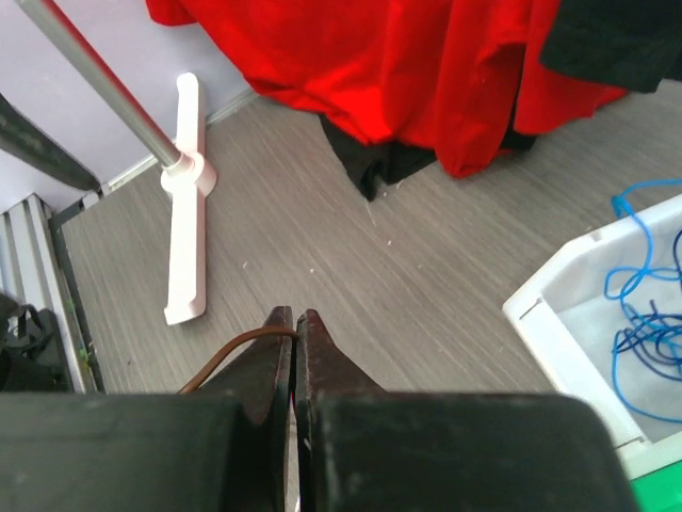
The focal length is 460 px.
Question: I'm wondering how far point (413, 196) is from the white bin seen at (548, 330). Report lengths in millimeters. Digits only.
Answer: 180

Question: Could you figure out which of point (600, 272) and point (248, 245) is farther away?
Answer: point (248, 245)

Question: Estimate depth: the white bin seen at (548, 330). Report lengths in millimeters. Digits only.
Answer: 301

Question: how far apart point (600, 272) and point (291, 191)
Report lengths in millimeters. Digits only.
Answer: 285

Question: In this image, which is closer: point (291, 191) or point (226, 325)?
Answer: point (226, 325)

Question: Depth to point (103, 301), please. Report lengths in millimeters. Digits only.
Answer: 458

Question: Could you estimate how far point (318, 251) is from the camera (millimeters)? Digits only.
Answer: 428

